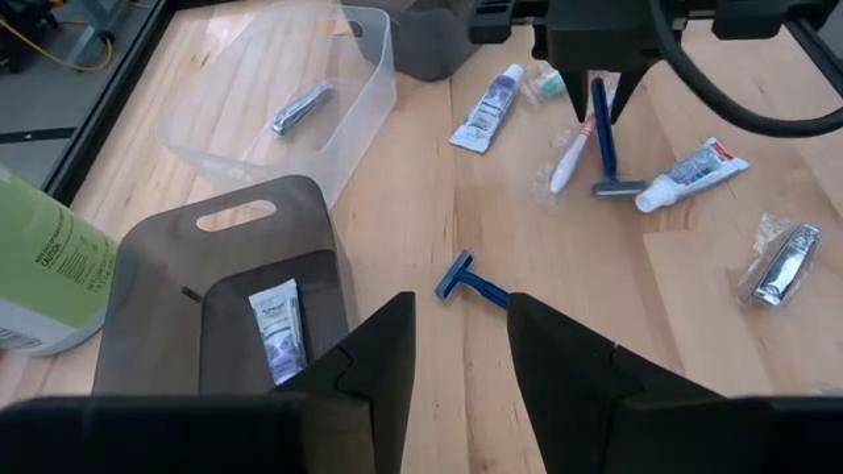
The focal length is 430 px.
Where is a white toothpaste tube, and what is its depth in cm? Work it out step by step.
Pixel: (709, 165)
Edge pixels: (680, 161), (696, 191)
Size in the image = √((696 - 680)² + (191 - 161)²) = 34 px
True size ≈ 2.7 cm
Distance = focal length × true size / size in the image = 430 × 2.7 / 34 = 34.1 cm
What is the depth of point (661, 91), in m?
0.393
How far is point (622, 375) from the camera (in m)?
0.063
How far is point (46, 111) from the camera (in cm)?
204.0
